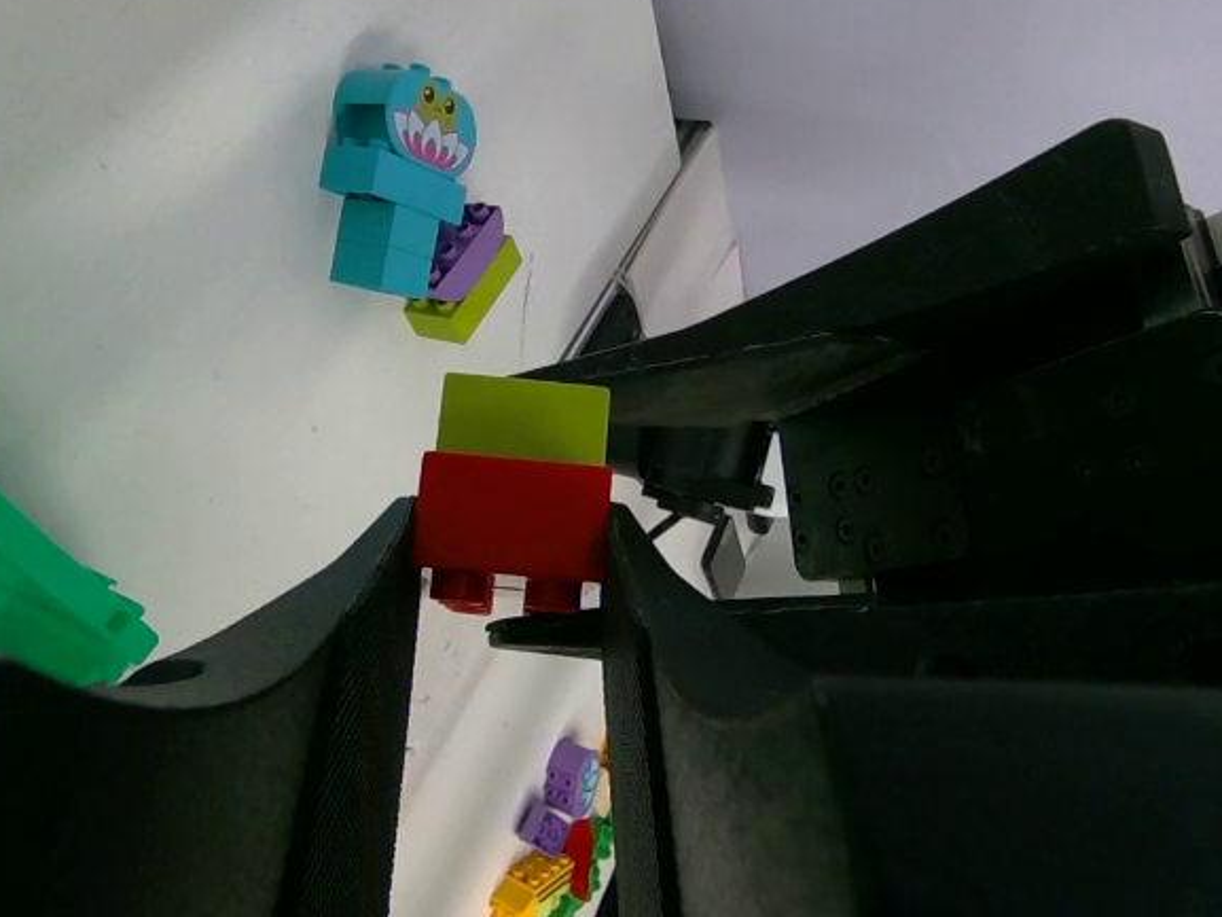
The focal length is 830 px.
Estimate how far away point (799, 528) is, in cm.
19.3
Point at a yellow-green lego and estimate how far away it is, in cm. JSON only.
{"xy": [447, 322], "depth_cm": 41.4}
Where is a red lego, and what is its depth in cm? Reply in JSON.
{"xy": [502, 515], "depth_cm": 13.4}
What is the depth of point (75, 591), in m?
0.220
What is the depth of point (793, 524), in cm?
19.5
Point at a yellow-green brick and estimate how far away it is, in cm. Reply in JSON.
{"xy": [498, 418], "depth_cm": 15.4}
